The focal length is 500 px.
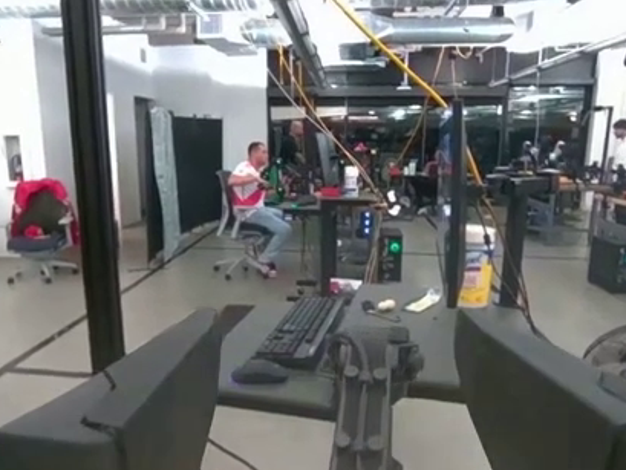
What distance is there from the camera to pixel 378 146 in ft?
19.20

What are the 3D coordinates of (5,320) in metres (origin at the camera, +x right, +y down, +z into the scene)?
(-2.431, 0.676, 3.777)

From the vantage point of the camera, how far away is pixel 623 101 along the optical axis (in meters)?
5.44

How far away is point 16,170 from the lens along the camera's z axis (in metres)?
5.26

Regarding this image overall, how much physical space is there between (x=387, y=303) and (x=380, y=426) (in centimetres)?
96.5

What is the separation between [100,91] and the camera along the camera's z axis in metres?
0.59

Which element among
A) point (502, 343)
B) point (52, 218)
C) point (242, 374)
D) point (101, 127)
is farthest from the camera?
point (52, 218)

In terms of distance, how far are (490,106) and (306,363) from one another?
18.334 ft

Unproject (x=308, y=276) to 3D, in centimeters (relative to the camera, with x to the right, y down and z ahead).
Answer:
(-5.2, 42.0, 502.4)

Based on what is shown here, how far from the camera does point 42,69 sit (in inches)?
204.34

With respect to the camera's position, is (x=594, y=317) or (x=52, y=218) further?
(x=52, y=218)

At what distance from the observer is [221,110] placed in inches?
237.36

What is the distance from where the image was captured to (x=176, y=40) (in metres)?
5.82

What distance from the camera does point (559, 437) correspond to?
0.07 metres

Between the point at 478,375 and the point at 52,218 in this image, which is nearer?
the point at 478,375

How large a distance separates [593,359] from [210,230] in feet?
15.60

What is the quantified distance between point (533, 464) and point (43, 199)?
5.84 meters

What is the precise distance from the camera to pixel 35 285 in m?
4.68

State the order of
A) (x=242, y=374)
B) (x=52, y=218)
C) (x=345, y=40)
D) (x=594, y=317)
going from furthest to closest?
(x=345, y=40) > (x=52, y=218) > (x=594, y=317) > (x=242, y=374)

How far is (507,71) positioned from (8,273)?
19.775 feet

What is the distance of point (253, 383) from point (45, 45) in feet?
18.00

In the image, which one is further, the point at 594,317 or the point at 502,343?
the point at 594,317

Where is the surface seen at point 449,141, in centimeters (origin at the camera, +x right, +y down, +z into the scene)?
(26.0, -17.8, 96.0)
